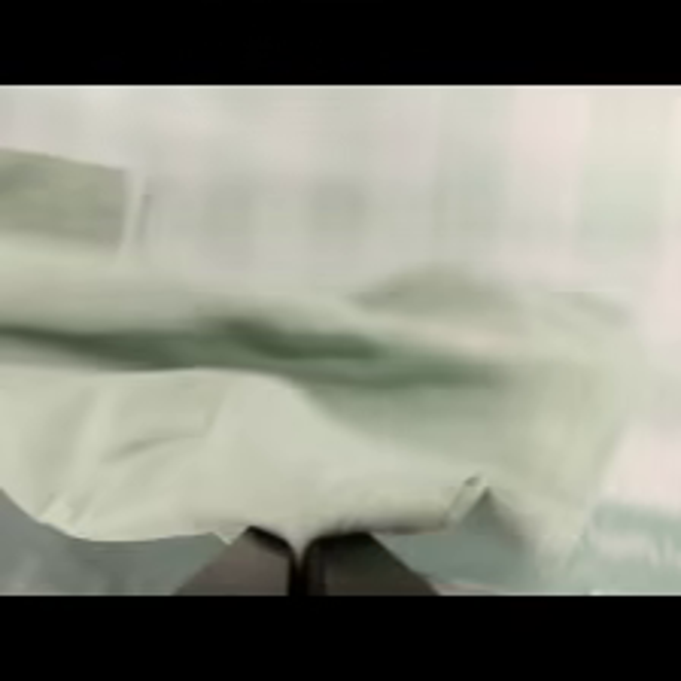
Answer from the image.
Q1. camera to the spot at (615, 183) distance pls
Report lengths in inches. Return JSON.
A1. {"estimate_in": 13.4}

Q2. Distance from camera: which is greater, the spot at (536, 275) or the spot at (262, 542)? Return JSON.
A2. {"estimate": "spot at (536, 275)"}

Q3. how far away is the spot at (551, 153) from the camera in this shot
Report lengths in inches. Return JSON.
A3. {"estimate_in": 13.7}

